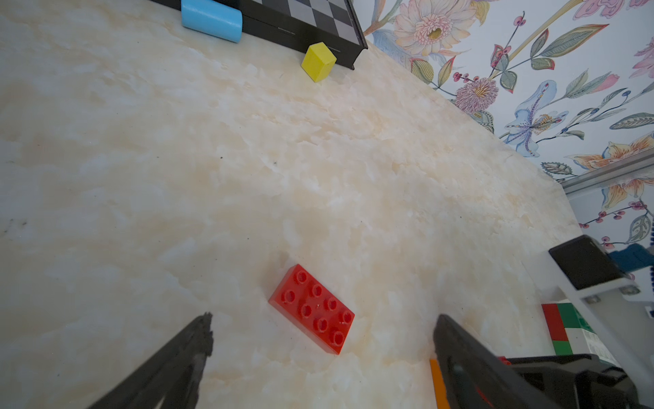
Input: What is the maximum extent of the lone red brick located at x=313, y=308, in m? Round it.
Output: approximately 0.06 meters
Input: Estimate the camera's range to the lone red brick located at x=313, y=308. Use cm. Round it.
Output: approximately 18 centimeters
